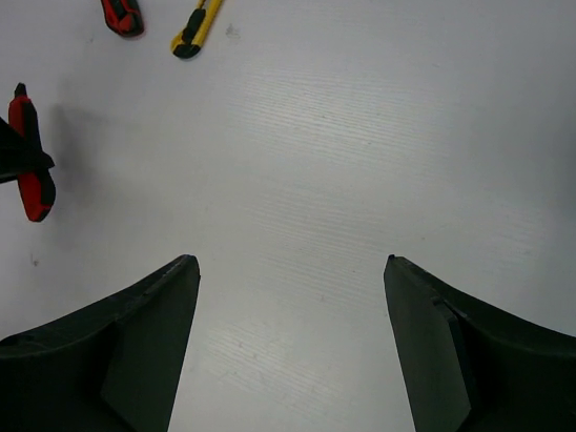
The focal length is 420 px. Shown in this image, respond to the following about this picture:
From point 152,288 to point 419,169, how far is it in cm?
27.1

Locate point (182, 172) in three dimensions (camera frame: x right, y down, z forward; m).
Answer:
(-0.107, -0.044, 0.421)

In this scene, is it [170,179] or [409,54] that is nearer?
[409,54]

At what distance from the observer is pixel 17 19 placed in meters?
0.535

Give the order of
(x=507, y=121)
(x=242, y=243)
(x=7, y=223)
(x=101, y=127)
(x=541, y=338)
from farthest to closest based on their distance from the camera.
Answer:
1. (x=7, y=223)
2. (x=101, y=127)
3. (x=242, y=243)
4. (x=507, y=121)
5. (x=541, y=338)

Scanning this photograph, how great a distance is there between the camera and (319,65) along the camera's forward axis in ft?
1.215

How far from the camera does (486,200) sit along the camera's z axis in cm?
31.3

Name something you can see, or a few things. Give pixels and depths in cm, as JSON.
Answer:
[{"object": "yellow utility knife", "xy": [206, 8], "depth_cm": 41.8}]

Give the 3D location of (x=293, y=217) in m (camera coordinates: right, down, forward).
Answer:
(0.005, 0.001, 0.372)

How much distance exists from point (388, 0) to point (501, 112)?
13.7 centimetres

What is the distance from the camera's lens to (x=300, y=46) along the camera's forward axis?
379 millimetres

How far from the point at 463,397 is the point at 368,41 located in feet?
1.094

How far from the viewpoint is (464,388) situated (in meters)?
0.080

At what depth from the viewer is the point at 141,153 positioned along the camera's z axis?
0.442 meters

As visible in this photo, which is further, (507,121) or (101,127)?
(101,127)

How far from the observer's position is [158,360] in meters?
0.108

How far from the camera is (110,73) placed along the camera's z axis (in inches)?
18.36

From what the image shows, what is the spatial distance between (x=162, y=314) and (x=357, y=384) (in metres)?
0.273
